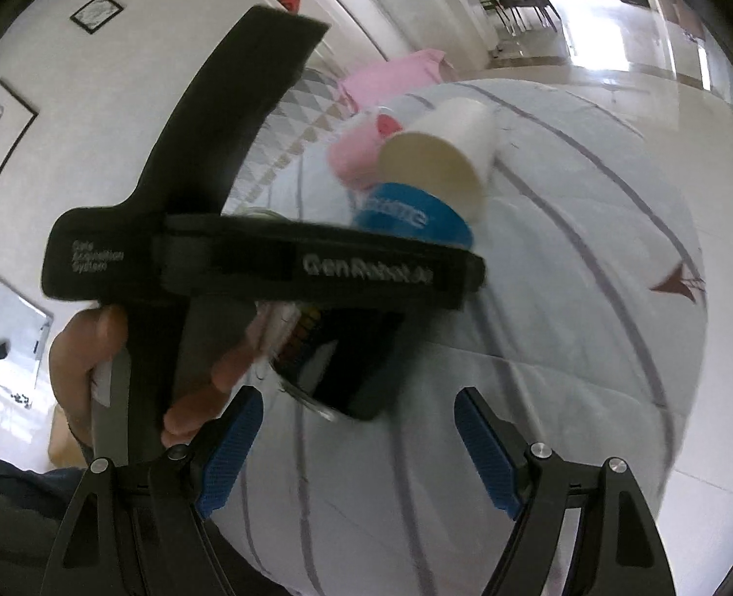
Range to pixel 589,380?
0.099 m
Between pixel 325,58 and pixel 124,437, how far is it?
2.130 m
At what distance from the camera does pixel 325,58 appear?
1.471 m
